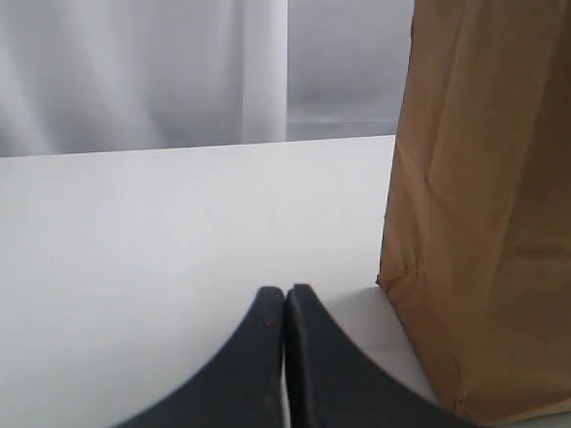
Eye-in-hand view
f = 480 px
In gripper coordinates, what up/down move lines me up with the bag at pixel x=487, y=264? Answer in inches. down: 1.5
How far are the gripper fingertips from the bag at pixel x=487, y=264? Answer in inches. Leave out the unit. 6.2
